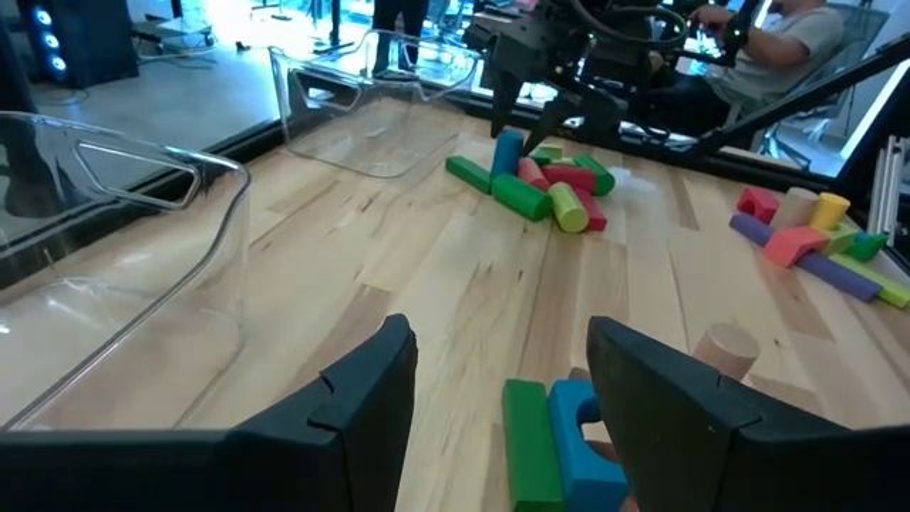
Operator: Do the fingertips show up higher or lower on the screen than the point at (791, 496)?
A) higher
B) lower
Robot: A
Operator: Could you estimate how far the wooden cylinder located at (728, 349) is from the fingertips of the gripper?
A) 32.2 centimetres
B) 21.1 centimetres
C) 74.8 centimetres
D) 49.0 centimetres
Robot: B
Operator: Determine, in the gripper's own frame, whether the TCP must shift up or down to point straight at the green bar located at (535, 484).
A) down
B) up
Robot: A
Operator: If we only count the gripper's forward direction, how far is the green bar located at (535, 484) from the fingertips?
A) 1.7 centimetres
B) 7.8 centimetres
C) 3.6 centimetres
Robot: B
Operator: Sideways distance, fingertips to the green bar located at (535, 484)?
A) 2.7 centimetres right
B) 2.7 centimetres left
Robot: A
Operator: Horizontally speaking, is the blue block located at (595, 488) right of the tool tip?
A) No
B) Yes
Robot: B
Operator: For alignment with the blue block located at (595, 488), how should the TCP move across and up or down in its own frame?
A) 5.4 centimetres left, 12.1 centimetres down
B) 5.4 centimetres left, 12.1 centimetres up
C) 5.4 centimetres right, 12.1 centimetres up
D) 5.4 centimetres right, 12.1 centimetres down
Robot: D
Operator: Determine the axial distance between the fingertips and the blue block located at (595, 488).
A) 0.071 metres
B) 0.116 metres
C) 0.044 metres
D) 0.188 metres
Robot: A
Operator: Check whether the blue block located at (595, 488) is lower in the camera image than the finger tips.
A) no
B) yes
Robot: B
